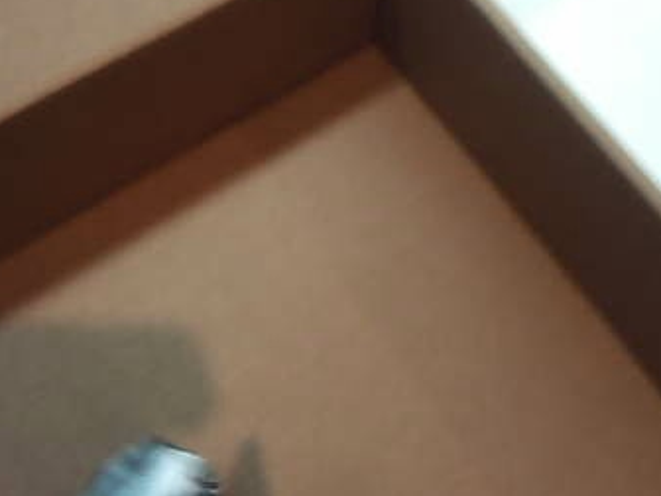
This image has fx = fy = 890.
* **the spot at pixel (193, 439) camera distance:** 10.2 in
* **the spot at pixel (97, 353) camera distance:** 10.4 in
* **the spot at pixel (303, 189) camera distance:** 11.3 in
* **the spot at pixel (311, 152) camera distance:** 11.4 in
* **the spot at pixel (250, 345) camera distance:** 10.6 in
